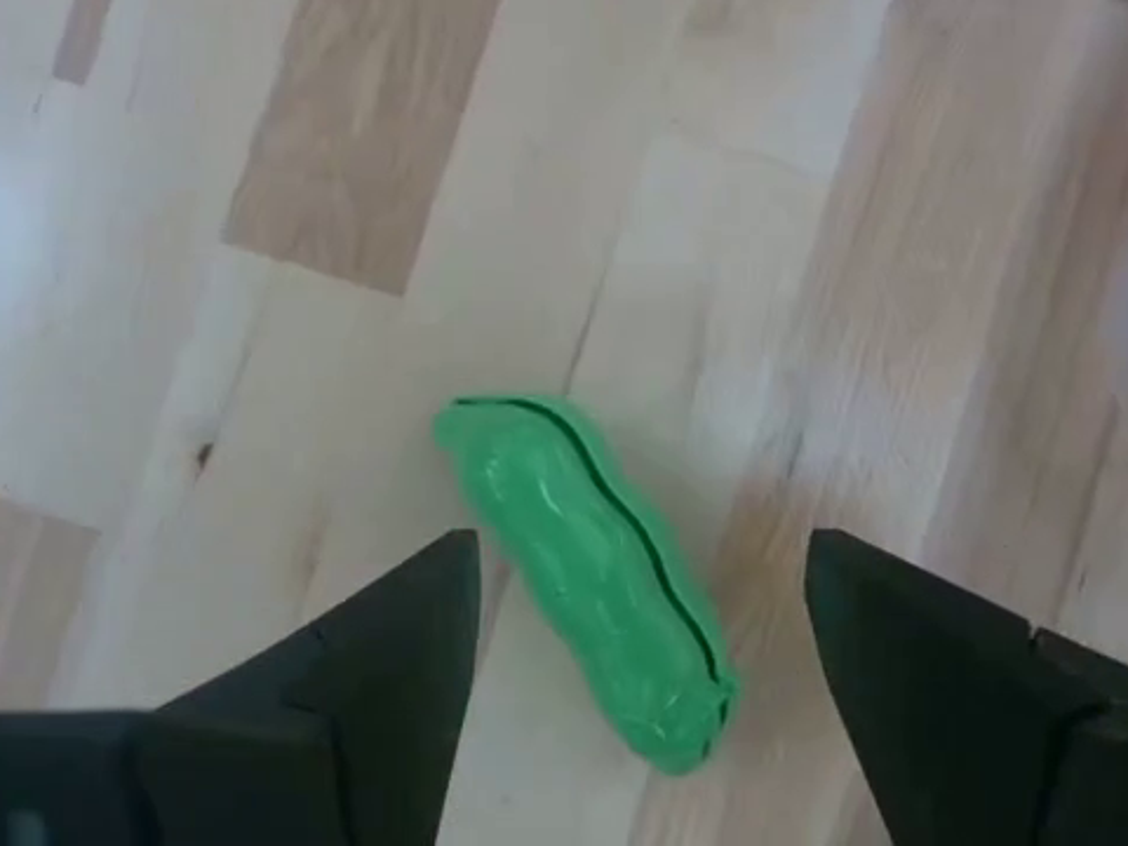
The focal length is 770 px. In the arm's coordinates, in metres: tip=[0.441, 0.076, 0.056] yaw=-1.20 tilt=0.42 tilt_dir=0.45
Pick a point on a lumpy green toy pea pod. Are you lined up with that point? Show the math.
Lumpy green toy pea pod: at (583, 576)
Going straight down, the gripper lands at: (635, 534)
Gap right in the picture ≈ -0.011 m
Gap up in the picture ≈ -0.009 m
Picture right, in the arm's axes = (cos(yaw), sin(yaw)) = (cos(-1.20), sin(-1.20)) = (0.362, -0.932)
Picture up, in the arm's axes = (-sin(yaw), cos(yaw)) = (0.932, 0.362)
Move = gap right × picture right + gap up × picture up = -0.011 × (0.362, -0.932) + (-0.009) × (0.932, 0.362) = (-0.012, 0.007) m
Target = tip + move = (0.441, 0.076) + (-0.012, 0.007) = (0.429, 0.083) m
Distance to move = √((-0.012)² + 0.007²) = 0.014 m
Lined up (within 0.02 m)? 0.014 < 0.02, so yes
